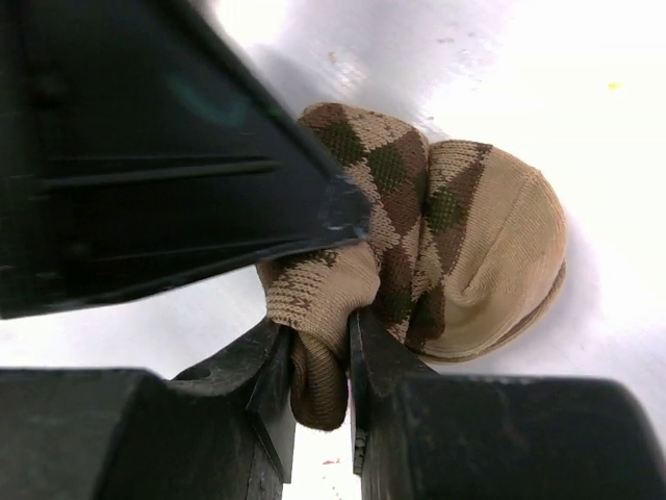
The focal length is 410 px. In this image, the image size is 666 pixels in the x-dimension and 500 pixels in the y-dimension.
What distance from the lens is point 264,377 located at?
7.5cm

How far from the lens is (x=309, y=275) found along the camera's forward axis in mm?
113

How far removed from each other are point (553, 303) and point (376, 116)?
3.37 inches

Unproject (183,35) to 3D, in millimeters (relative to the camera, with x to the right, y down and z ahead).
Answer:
(-31, -42, 80)

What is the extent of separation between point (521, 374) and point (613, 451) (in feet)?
0.40

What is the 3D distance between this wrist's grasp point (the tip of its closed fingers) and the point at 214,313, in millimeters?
80

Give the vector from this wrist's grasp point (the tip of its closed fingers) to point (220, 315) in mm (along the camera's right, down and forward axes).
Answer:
(-54, 15, 52)

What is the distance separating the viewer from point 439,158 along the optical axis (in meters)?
0.14

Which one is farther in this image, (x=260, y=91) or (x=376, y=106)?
(x=376, y=106)

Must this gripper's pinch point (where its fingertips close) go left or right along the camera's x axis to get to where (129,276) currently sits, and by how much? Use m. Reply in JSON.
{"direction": "left", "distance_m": 0.040}

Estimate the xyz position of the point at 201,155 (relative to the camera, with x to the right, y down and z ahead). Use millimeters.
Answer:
(-31, -20, 90)

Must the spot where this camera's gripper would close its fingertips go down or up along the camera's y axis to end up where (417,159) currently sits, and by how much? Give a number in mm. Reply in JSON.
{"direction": "up", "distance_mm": 47}

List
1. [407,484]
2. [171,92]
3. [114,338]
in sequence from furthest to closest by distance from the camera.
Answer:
[114,338]
[171,92]
[407,484]

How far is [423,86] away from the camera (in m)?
0.16

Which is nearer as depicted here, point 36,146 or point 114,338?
point 36,146

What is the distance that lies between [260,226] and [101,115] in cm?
4.1

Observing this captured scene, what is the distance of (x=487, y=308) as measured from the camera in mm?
130

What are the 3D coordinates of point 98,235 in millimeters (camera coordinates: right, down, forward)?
(-51, -3, 85)

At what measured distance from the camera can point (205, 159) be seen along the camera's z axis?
9.1 cm

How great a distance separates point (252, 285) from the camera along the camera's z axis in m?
0.19

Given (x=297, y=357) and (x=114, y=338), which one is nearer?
(x=297, y=357)

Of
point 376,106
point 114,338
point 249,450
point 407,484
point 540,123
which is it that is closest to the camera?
point 407,484

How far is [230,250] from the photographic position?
0.328 ft

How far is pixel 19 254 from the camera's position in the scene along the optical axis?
71mm

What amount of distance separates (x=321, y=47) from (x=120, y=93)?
0.12 metres

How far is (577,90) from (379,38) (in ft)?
0.25
